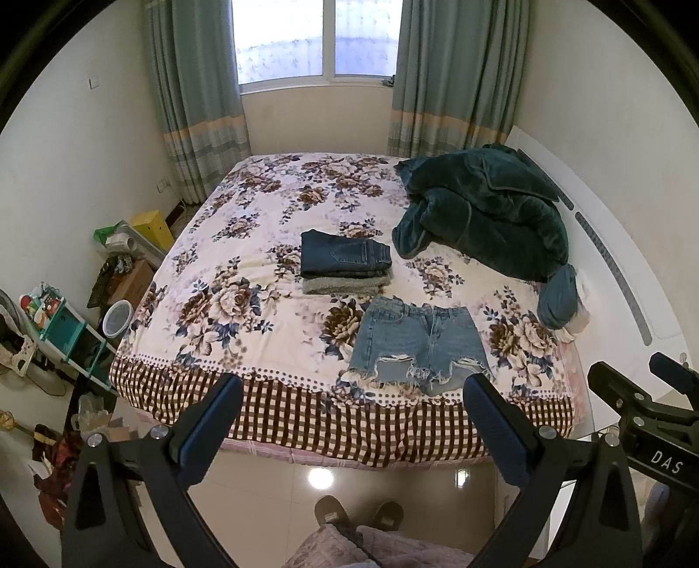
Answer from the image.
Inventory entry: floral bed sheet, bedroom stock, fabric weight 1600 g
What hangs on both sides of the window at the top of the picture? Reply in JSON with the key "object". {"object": "curtains"}
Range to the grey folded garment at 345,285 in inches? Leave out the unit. 26
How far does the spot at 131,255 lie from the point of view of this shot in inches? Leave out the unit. 38
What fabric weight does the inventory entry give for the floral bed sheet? The inventory entry gives a fabric weight of 1600 g.
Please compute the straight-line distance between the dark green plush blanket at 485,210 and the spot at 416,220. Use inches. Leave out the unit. 9
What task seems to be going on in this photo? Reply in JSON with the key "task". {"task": "folding clothes on a bed"}
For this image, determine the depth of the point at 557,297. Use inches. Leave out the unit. 24
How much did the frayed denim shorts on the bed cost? Can't tell from the photo.
